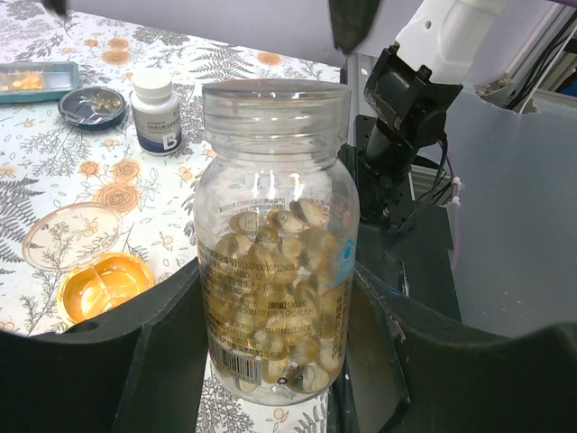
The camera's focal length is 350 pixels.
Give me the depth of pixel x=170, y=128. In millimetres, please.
Somewhere near 393 millimetres.

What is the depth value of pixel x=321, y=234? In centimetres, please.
The depth is 9.4 centimetres.

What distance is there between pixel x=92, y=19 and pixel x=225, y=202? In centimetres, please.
I get 66.0 centimetres.

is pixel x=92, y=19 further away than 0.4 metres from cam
Yes

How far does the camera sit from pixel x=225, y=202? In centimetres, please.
It's roughly 9.3 centimetres from the lens.

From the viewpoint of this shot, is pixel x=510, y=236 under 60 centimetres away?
Yes

